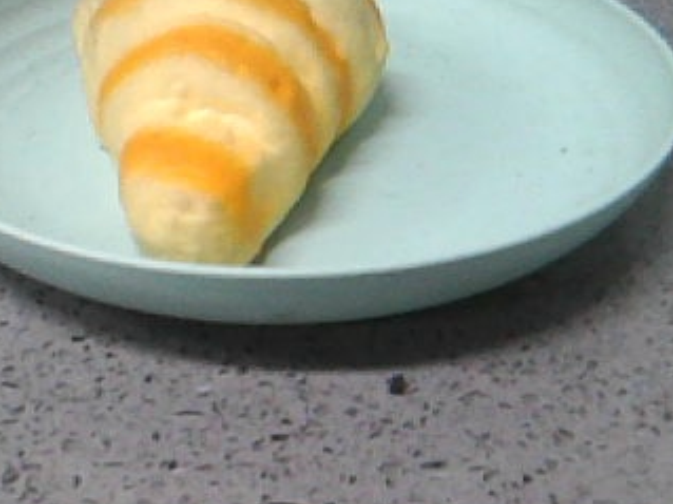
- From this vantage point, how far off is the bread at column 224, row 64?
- Estimated at 23.2 cm.
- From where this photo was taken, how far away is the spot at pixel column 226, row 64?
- Approximately 23.2 cm.
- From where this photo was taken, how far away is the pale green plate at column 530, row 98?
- I'd estimate 30.1 cm.
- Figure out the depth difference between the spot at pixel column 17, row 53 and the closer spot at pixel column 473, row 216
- Just about 5.2 cm.
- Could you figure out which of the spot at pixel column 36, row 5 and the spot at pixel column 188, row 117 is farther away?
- My answer is the spot at pixel column 36, row 5.
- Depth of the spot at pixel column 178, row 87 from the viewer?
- Its depth is about 23.1 cm.
